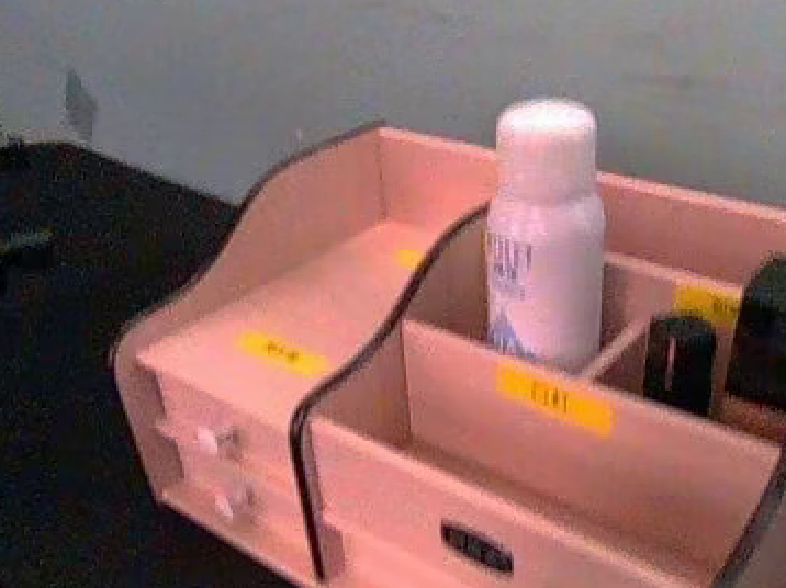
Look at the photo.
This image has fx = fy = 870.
What would a ruler say the white bottle at (545, 251) is, lengthwise? Tell me briefly. Answer: Estimated 9.7 cm.
What width must the gripper clear to close on the white bottle at (545, 251)? Tell me briefly. Answer: Looks like 4.2 cm.
Estimate how far from the lens the white bottle at (545, 251) is. Answer in a sentence. Answer: It's 31.0 cm away.
